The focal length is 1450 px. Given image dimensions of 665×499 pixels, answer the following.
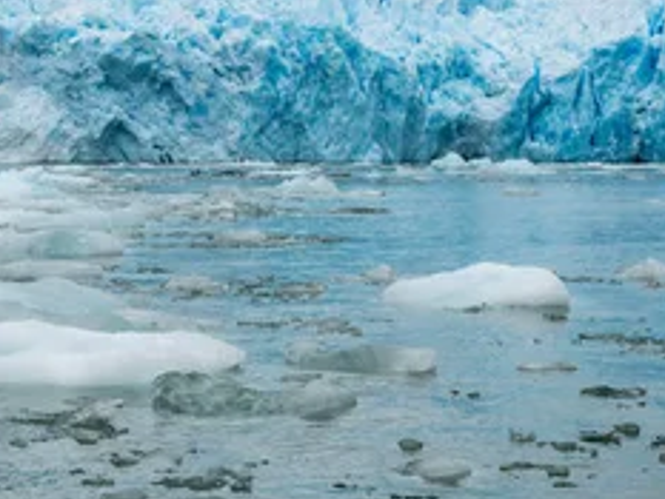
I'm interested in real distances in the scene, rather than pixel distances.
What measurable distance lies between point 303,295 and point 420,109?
29.9 metres

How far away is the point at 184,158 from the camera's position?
141 ft

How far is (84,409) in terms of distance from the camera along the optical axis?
8612 millimetres

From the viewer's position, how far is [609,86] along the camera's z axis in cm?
4165

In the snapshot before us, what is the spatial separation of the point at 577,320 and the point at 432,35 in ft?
102

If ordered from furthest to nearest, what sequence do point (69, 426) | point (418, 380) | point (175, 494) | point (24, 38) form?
1. point (24, 38)
2. point (418, 380)
3. point (69, 426)
4. point (175, 494)

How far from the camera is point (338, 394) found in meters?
8.64

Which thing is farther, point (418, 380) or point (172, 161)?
point (172, 161)

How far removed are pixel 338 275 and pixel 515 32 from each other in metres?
29.2

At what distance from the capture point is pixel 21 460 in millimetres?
7319

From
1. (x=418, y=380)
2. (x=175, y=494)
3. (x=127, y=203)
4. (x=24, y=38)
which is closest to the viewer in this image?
(x=175, y=494)

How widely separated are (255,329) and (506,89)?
31.6 m

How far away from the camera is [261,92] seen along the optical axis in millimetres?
41468

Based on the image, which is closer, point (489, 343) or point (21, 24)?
point (489, 343)

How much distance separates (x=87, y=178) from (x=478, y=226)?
1341 centimetres

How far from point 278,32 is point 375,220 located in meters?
18.4

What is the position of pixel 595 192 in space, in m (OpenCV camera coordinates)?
(5.42, -1.21, 30.76)

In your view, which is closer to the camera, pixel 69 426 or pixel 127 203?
pixel 69 426

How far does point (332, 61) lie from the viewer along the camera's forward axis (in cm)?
4045

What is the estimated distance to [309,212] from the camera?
80.8 ft

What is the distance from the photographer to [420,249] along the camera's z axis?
18.1 meters

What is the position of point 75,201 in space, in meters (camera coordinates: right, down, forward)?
(-4.36, -0.81, 24.43)

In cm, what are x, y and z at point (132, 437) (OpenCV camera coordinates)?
(-109, 102, 792)
